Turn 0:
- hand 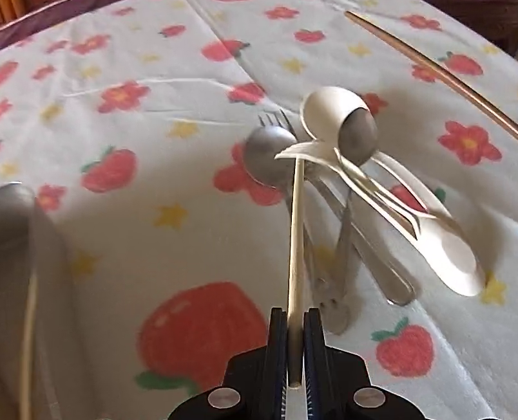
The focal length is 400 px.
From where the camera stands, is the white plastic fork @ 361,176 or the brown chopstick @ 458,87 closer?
the white plastic fork

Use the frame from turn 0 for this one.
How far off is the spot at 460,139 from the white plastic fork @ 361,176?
Close to 121 millimetres.

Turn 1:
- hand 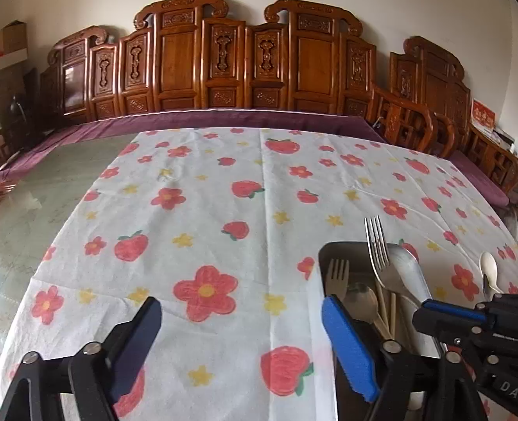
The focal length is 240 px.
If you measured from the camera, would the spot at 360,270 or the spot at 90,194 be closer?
That's the spot at 360,270.

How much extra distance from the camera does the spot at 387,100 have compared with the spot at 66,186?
The spot at 387,100 is 557 millimetres farther back.

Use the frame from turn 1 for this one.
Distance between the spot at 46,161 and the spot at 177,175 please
Around 510 millimetres.

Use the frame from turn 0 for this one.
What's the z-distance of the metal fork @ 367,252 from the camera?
The depth is 246 millimetres.

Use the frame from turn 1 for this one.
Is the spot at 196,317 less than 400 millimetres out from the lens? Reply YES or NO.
YES

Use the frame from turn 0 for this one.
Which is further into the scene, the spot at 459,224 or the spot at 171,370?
The spot at 459,224 is farther.

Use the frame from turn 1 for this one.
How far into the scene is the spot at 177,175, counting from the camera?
The spot at 177,175 sits about 419 millimetres away.

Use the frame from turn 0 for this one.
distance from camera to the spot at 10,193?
Roughly 237 millimetres from the viewpoint.

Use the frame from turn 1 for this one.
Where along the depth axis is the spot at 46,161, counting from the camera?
Its depth is about 508 millimetres.

